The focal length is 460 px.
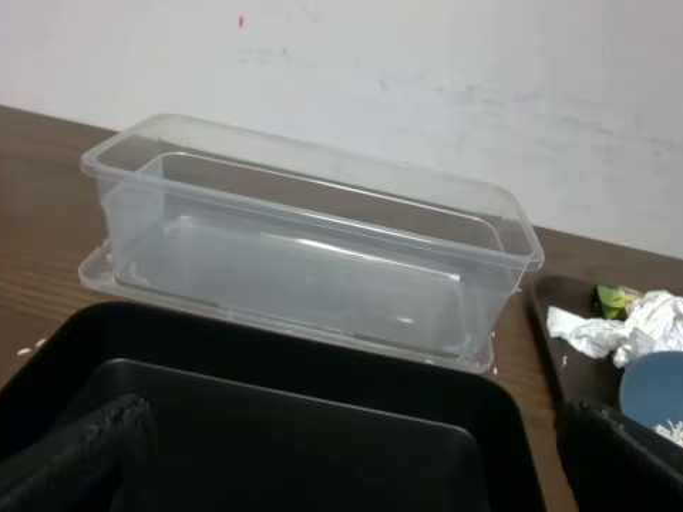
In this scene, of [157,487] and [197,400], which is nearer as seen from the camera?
[157,487]

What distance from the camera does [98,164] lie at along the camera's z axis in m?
0.307

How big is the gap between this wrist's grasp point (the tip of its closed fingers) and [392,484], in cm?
19.1

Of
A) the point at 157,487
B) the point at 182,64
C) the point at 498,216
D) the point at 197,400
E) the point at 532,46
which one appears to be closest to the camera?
the point at 157,487

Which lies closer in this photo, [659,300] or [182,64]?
[659,300]

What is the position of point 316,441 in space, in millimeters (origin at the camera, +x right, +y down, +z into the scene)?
(-15, 110, 273)

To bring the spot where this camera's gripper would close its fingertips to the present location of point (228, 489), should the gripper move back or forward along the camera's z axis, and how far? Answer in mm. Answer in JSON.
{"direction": "forward", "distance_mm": 145}

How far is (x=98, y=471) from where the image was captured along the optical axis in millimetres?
79

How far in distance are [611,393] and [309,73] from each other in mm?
454

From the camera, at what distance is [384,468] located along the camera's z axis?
0.266 meters

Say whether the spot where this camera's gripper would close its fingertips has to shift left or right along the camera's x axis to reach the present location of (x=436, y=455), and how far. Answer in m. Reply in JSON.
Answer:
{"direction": "right", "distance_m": 0.056}

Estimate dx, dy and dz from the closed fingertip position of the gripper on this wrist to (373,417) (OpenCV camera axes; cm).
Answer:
(1.9, 7.0, 20.0)

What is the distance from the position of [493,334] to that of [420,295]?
9.9 centimetres

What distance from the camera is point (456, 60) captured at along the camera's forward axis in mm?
524

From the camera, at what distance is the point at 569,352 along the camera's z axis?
15.26 inches

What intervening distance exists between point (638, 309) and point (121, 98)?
625 mm

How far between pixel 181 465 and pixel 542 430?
23.4 cm

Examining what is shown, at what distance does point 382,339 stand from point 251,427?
12.5 centimetres

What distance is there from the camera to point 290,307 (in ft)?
1.167

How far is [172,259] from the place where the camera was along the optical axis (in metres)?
0.350

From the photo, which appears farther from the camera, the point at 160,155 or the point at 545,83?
the point at 545,83

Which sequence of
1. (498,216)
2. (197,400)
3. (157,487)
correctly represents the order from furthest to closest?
(498,216), (197,400), (157,487)

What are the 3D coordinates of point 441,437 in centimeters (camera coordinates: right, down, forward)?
(6.4, 11.6, 29.2)

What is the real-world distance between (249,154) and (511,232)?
0.234 meters

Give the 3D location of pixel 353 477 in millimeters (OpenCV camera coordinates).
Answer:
(7, 125, 259)

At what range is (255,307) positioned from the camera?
14.09 inches

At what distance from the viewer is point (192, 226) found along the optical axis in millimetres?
335
